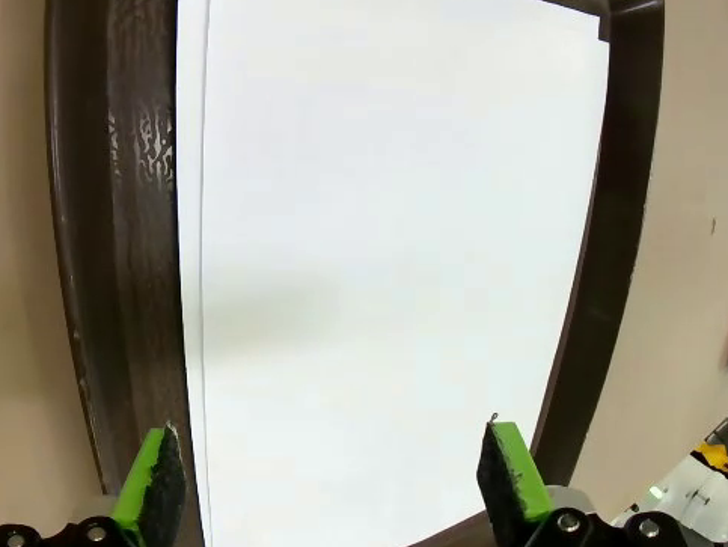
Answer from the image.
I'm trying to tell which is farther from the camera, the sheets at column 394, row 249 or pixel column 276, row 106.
The sheets at column 394, row 249

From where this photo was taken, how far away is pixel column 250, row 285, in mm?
192 mm

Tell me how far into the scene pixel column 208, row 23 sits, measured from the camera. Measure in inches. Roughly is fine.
6 in

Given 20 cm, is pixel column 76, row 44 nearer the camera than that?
Yes

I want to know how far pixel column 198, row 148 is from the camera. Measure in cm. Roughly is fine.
16 cm

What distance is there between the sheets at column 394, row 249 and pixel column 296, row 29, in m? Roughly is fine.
0.10 m

